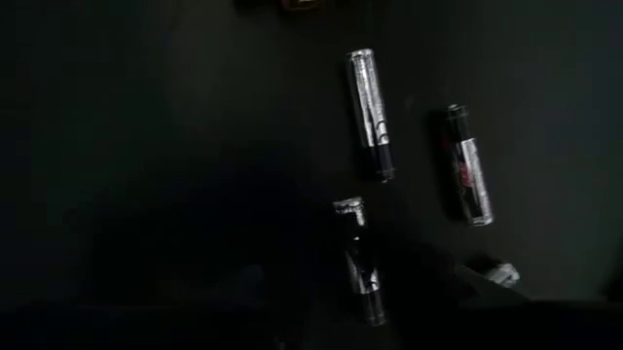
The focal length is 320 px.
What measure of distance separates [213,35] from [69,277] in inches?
3.14

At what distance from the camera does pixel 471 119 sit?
0.352 feet

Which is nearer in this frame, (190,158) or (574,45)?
(190,158)

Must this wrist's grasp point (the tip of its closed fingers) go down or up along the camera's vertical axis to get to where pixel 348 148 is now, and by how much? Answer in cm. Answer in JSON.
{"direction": "up", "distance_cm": 2.7}

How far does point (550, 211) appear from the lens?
0.117 meters

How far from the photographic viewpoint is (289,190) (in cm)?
9.7

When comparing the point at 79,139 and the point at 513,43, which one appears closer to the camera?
the point at 79,139

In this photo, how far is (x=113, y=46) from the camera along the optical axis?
86mm

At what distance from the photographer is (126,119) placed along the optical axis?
0.287ft

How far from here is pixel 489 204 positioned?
0.342 feet

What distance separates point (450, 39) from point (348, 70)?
0.038 metres

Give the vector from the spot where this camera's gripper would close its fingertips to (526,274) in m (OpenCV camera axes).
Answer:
(0.068, 0.018, 0.007)

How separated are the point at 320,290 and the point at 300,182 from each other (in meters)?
0.035

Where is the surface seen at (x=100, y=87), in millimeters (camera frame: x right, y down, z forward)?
(-59, -25, 86)

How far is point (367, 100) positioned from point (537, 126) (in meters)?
0.068

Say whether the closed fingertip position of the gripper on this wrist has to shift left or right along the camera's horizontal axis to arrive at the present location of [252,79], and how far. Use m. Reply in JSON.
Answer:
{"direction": "left", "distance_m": 0.029}

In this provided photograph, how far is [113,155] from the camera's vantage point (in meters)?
0.088

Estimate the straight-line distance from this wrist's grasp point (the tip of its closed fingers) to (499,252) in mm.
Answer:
56

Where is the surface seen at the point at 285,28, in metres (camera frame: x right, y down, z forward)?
(-0.008, -0.044, 0.093)

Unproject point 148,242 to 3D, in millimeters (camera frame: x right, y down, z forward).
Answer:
(-48, 19, 91)

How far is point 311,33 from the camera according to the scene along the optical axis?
3.72 inches

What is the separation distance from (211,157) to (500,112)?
0.323 ft

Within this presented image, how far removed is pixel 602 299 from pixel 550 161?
0.060 metres

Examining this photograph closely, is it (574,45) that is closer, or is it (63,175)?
(63,175)

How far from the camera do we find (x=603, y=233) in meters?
0.122
